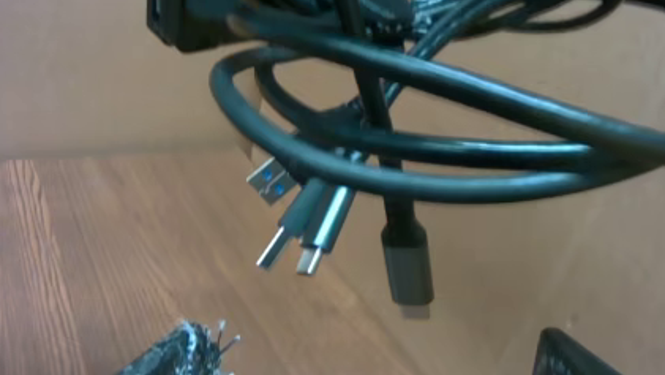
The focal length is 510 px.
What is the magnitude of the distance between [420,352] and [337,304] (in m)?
0.152

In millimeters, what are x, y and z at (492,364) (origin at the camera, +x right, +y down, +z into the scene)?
(191, 210, 601)

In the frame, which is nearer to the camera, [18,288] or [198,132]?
[18,288]

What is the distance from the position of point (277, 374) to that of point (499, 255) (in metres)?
0.315

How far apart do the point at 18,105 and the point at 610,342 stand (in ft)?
3.081

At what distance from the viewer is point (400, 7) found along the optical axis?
0.166m

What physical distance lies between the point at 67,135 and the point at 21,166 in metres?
0.091

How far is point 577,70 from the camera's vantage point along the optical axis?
18.86 inches

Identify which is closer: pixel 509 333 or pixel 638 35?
pixel 638 35

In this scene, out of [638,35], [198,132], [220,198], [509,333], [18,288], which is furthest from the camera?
[198,132]

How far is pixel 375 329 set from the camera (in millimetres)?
765

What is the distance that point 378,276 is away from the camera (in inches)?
30.43

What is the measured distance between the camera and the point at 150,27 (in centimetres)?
21.6

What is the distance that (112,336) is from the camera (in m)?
0.663

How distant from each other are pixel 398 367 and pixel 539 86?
423 mm

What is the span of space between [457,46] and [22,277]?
63.4 centimetres

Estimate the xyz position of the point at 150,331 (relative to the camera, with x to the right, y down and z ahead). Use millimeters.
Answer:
(-227, 181, 678)

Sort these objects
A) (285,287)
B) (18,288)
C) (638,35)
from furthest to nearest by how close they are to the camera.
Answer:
(285,287)
(18,288)
(638,35)

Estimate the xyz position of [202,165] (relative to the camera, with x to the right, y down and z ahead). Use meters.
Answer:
(-0.255, -0.046, 1.053)

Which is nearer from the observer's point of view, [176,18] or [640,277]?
[176,18]

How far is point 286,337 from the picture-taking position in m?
0.715

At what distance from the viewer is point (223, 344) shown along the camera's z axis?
68.7cm

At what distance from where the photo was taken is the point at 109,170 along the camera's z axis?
0.966 metres
